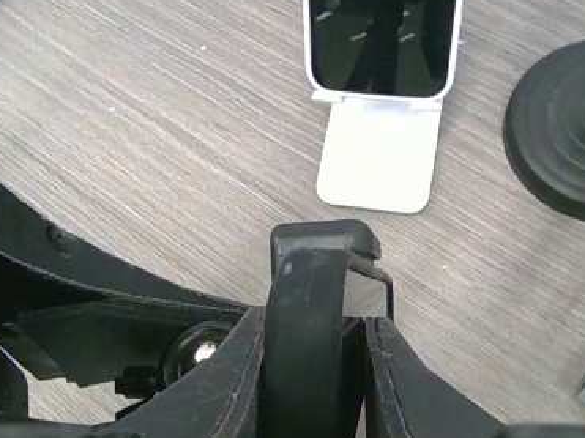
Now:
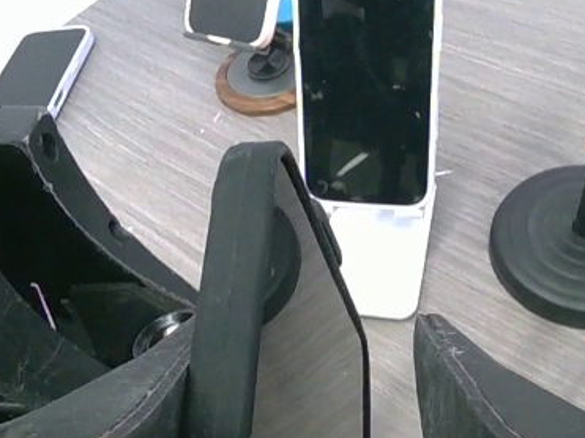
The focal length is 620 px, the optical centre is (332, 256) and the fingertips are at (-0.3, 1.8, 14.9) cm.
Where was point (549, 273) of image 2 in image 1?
[567, 165]
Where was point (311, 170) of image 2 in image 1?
[318, 58]
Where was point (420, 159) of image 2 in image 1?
[442, 48]
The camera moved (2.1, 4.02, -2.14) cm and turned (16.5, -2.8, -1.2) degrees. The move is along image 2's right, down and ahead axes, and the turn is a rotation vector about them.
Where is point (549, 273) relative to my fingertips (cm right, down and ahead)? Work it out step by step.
In image 1: (567, 165)
Lens distortion: small
Without the rotation = (567, 165) rotated by (-16.5, 2.8, 1.2) degrees = (603, 350)
Parallax in y = 350 - 273 = 77 px
Pixels from centre = 350 - 256 = 94 px
Depth = (focal length · move down - pixels from centre · move ahead) / parallax = (620 · 4.02 - 94 · (-2.14)) / 77 = (2492.4 - (-201.16)) / 77 = 2693.56 / 77 = 35.0 cm
Right of the camera = (x - centre x) · depth / focal length = (549 - 332) · 35.0 / 620 = 12.2 cm
Down from the camera = (y - centre y) · depth / focal length = (273 - 256) · 35.0 / 620 = 1.0 cm
From the fingertips = (right, down, depth) - fingertips = (12.2, 1.0, 35.0) - (-0.3, 1.8, 14.9) = (12.5, -0.8, 20.1) cm
Between the fingers? no
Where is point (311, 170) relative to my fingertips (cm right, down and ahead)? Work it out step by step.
In image 1: (318, 58)
Lens distortion: small
Without the rotation = (318, 58) rotated by (-16.5, 2.8, 1.2) degrees = (351, 243)
Parallax in y = 243 - 170 = 73 px
Pixels from centre = 243 - 256 = -13 px
Depth = (focal length · move down - pixels from centre · move ahead) / parallax = (620 · 4.02 - (-13) · (-2.14)) / 73 = (2492.4 - 27.82) / 73 = 2464.58 / 73 = 33.8 cm
Right of the camera = (x - centre x) · depth / focal length = (311 - 332) · 33.8 / 620 = -1.1 cm
Down from the camera = (y - centre y) · depth / focal length = (170 - 256) · 33.8 / 620 = -4.7 cm
From the fingertips = (right, down, depth) - fingertips = (-1.1, -4.7, 33.8) - (-0.3, 1.8, 14.9) = (-0.8, -6.5, 18.9) cm
Between the fingers? no
